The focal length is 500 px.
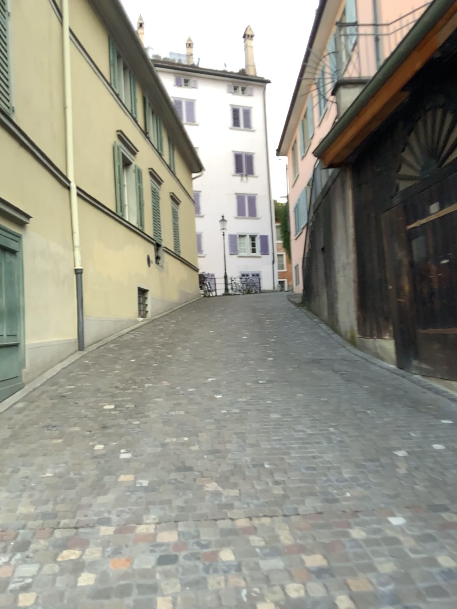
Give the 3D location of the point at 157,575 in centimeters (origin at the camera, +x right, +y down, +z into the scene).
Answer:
(-33, 124, 230)

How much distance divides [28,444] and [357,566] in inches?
107

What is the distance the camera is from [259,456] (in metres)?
3.71

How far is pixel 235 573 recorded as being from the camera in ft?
7.56

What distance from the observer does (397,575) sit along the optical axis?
2258 millimetres

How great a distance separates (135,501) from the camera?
300 centimetres

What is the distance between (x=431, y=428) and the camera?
428cm

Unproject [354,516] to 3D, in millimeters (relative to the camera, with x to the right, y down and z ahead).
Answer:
(691, 1179, 2789)

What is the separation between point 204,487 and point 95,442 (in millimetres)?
1232

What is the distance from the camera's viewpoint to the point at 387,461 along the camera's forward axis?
358cm

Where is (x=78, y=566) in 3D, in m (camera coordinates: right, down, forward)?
(-0.71, 1.24, 2.37)

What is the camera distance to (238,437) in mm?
4133

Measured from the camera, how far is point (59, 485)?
3.24 meters

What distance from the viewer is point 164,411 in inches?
192
